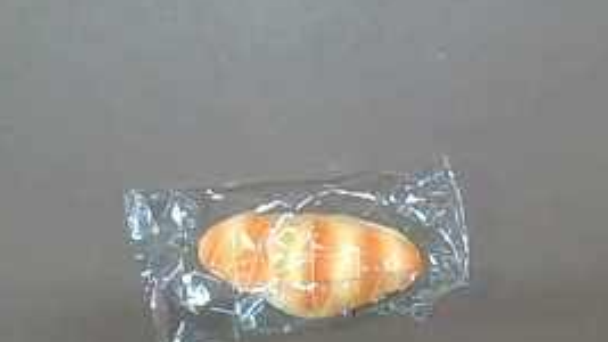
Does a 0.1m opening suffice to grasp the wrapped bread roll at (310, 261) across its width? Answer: Yes
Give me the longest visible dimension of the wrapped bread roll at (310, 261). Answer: 0.131m
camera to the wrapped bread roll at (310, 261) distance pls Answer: 0.506m
